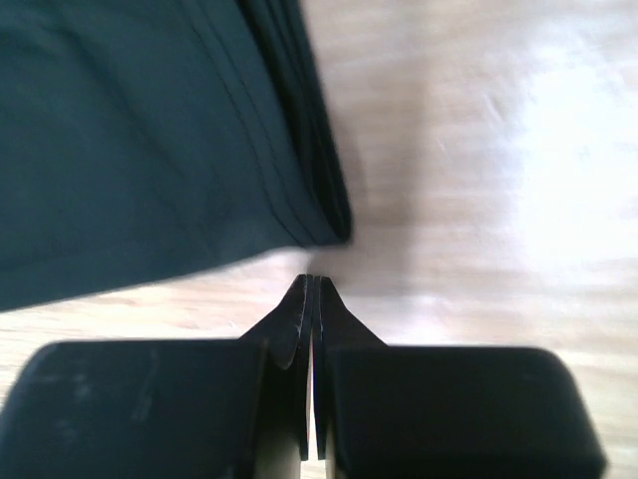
### the camera and the surface at column 416, row 239 more than 0.07 meters apart? Return a boolean.
true

### Say the depth of the surface at column 157, row 204. Report lengths in m. Use a full sentence.
The estimated depth of the surface at column 157, row 204 from the camera is 0.149 meters.

### Is the surface at column 468, row 343 in excess of 0.081 meters from the lens? Return a boolean.
true

### Depth reading at the surface at column 337, row 302 (m)? Use a full sentence.
Measured from the camera, the surface at column 337, row 302 is 0.114 meters away.

### Between the surface at column 282, row 255 and the surface at column 484, row 192, which is further from where the shot was taken? Use a full sentence.
Depth comparison of the surface at column 484, row 192 and the surface at column 282, row 255: the farther is the surface at column 282, row 255.

### What's the depth of the surface at column 605, row 347 in this frame (m)? Use a full sentence.
Relative to the camera, the surface at column 605, row 347 sits at a depth of 0.133 meters.

